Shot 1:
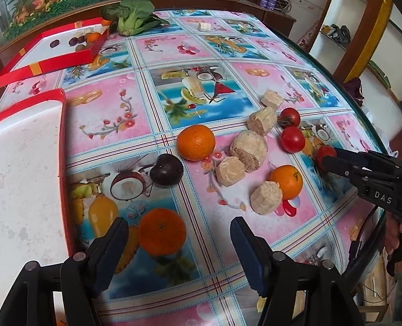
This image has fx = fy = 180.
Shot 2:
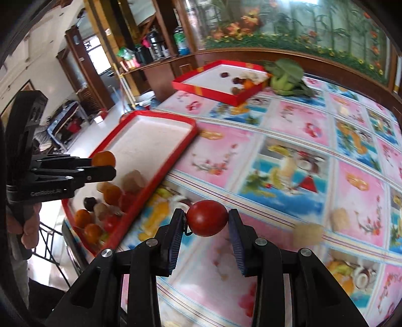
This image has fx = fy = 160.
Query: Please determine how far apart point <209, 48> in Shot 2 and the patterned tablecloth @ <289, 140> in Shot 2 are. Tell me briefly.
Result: I get 1.348m.
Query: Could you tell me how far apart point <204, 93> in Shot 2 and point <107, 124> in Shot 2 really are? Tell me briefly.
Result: About 2.756m, straight-line.
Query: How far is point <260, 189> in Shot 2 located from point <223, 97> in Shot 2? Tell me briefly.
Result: Approximately 0.249m.
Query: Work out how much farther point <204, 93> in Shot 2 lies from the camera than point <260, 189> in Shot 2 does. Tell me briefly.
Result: by 0.173m
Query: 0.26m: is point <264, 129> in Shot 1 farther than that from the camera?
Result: no
